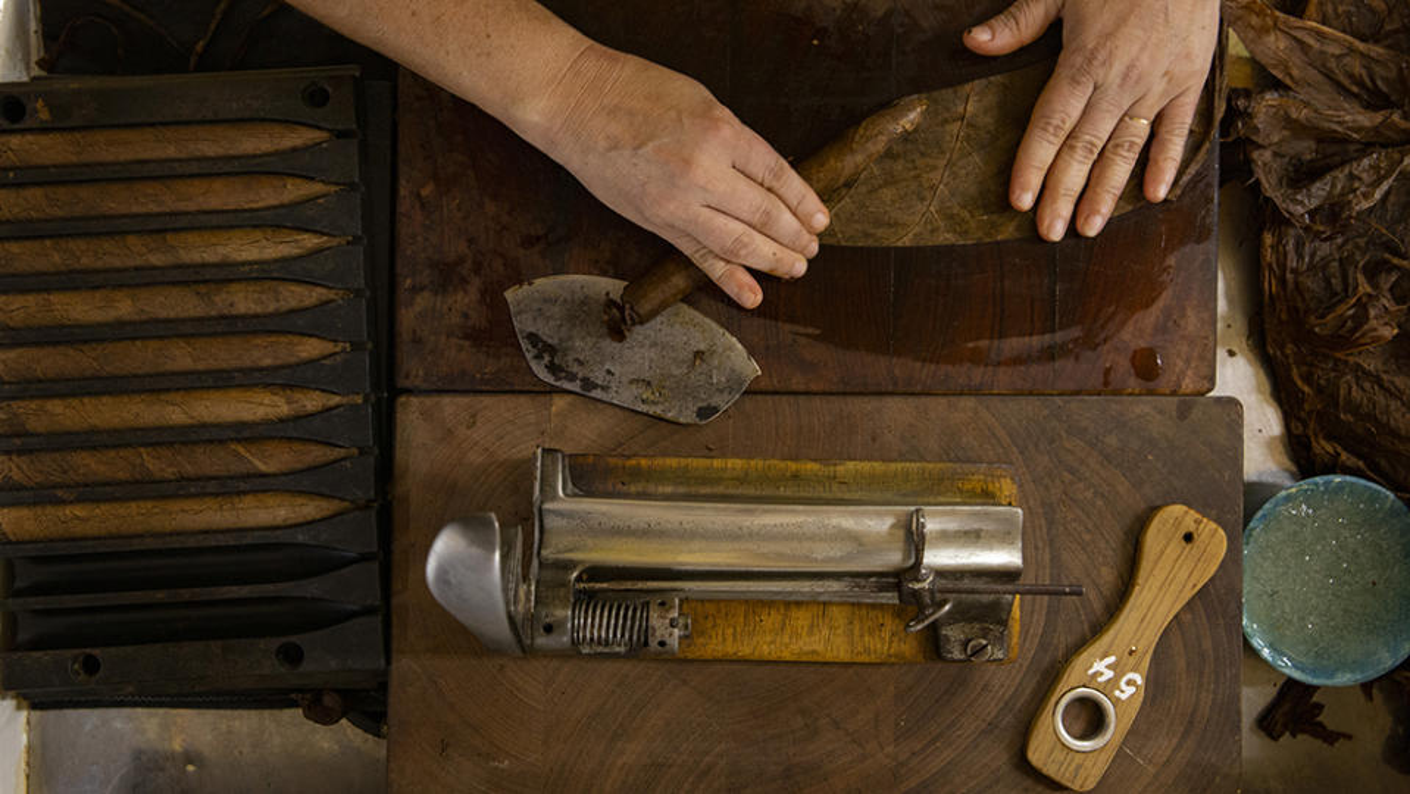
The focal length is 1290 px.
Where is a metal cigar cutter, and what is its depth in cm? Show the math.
Pixel: (722, 559)
Endpoints: (427, 568), (1079, 590)
Apparent size = √((1079 - 427)² + (590 - 568)²) = 652 px
Actual size ≈ 28.1 cm
Depth = focal length · actual size / apparent size = 1290 · 28.1 / 652 = 55.6 cm
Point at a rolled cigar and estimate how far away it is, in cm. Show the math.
Pixel: (812, 169)
Endpoints: (606, 325), (924, 102)
Apparent size = √((924 - 606)² + (325 - 102)²) = 388 px
Actual size ≈ 17.0 cm
Depth = focal length · actual size / apparent size = 1290 · 17.0 / 388 = 56.5 cm
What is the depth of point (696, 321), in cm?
58.6
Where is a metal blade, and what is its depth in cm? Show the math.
Pixel: (637, 363)
Endpoints: (510, 310), (746, 387)
Apparent size = √((746 - 510)² + (387 - 310)²) = 248 px
Actual size ≈ 11.2 cm
Depth = focal length · actual size / apparent size = 1290 · 11.2 / 248 = 58.3 cm
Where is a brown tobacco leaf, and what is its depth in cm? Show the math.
Pixel: (966, 169)
Endpoints: (834, 210), (1216, 90)
Apparent size = √((1216 - 834)² + (210 - 90)²) = 400 px
Actual size ≈ 18.2 cm
Depth = focal length · actual size / apparent size = 1290 · 18.2 / 400 = 58.7 cm
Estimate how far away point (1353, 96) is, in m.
0.644
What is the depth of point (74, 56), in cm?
63.7
